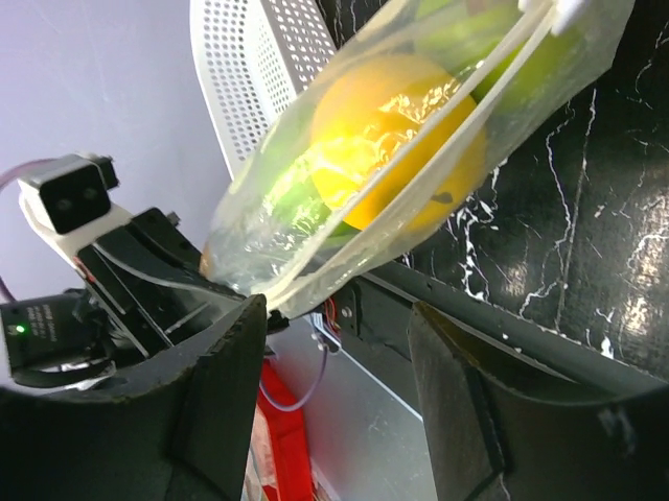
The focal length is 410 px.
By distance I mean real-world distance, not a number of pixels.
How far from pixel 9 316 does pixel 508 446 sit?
34.2 cm

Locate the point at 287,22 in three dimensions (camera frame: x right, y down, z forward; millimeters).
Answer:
(-49, -224, 390)

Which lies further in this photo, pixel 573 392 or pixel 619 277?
pixel 619 277

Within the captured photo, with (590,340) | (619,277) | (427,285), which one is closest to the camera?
(619,277)

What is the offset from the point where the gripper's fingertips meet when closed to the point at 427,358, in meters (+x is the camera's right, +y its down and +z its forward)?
(0.028, 0.011, -0.029)

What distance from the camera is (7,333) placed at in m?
0.280

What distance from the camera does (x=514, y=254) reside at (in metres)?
0.298

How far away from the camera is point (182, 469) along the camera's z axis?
0.072 metres

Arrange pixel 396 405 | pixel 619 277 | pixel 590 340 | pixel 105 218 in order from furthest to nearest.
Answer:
pixel 396 405
pixel 105 218
pixel 590 340
pixel 619 277

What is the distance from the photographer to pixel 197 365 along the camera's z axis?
8.5 cm

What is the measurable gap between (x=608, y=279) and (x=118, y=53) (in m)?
0.725

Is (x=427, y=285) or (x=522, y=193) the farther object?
(x=427, y=285)

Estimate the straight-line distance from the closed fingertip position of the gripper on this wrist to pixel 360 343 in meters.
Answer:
0.391

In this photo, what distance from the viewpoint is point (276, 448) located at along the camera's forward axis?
2.538ft

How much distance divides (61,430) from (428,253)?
1.160 feet

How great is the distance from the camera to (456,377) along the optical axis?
90 mm

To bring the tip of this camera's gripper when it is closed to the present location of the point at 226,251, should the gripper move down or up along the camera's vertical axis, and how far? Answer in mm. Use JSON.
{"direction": "up", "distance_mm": 22}

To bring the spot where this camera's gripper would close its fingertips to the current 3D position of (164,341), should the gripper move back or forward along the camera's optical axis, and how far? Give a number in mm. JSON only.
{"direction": "forward", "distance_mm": 126}

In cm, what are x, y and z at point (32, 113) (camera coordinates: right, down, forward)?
(-45.9, -21.3, 60.8)

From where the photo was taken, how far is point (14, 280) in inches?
25.78

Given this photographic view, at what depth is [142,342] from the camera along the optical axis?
0.894 ft

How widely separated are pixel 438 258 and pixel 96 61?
0.613 m

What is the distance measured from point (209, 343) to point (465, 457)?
0.206ft

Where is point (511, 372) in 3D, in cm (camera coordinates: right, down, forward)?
(3.5, 2.3, 8.1)

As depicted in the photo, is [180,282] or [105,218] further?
[105,218]

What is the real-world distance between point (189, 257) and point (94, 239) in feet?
0.220

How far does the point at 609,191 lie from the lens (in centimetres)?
23.2
